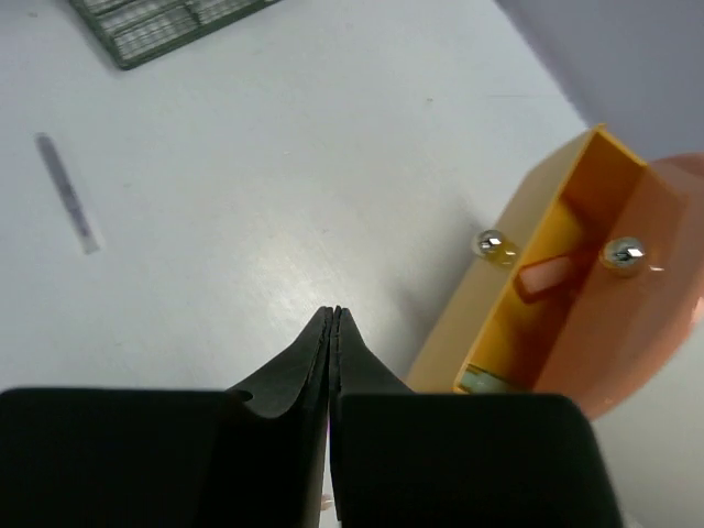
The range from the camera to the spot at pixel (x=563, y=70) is 530 mm.
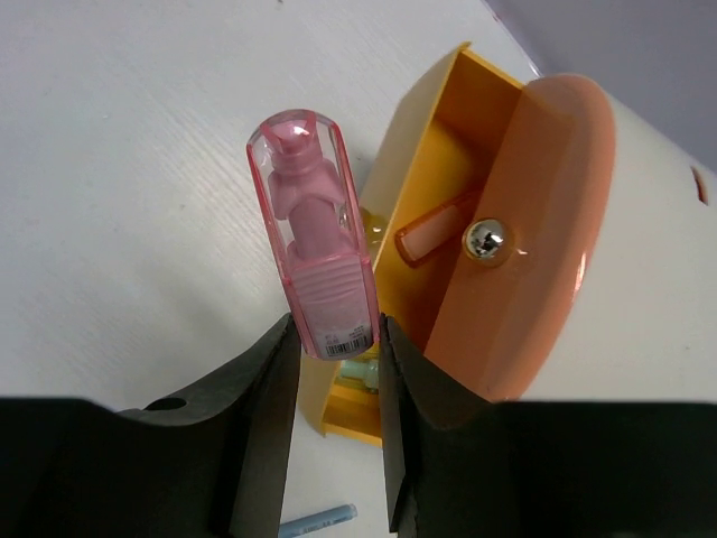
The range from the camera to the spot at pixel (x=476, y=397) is 81 mm.
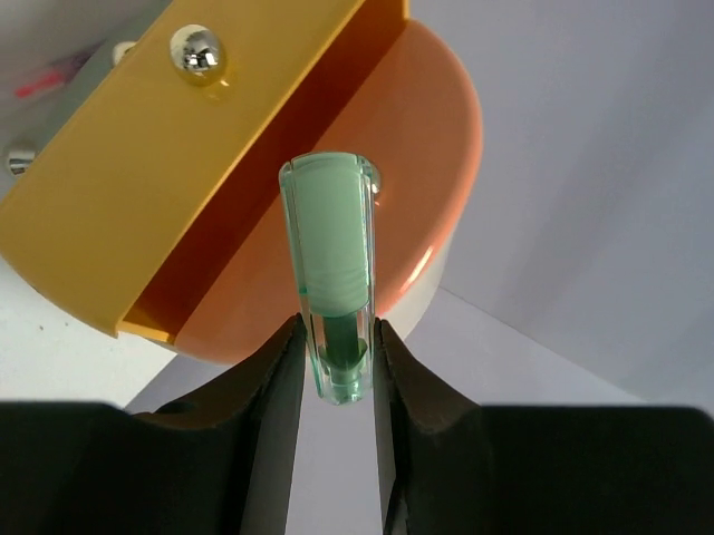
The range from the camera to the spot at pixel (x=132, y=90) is 185 mm.
